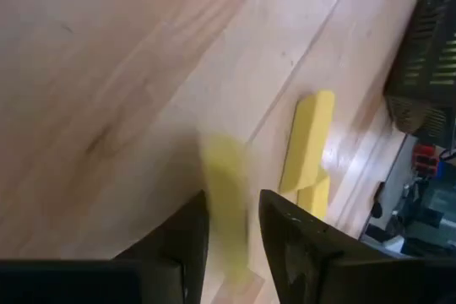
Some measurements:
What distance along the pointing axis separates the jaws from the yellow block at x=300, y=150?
0.7 in.
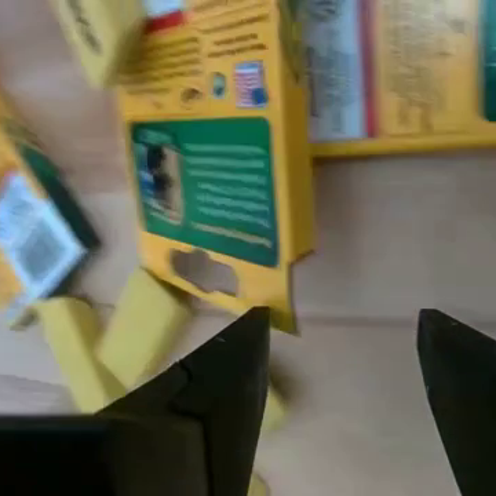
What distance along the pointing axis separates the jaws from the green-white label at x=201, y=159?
0.7 in.
